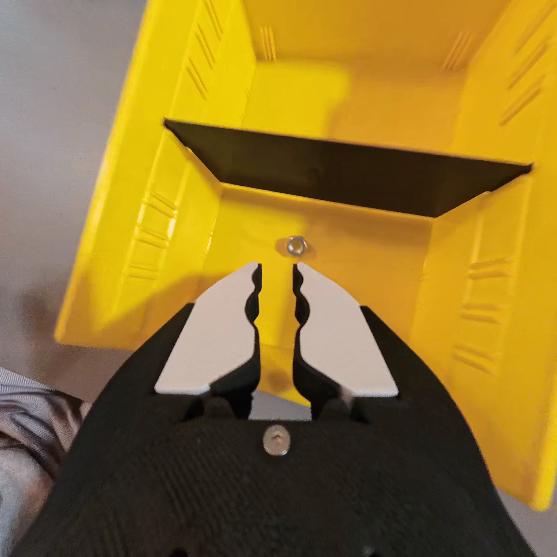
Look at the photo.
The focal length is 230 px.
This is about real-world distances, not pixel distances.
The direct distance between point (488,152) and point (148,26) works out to 209mm.
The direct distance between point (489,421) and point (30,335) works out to 377mm.
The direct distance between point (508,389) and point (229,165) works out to 203mm.
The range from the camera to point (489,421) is 102mm.
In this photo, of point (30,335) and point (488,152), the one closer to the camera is point (488,152).
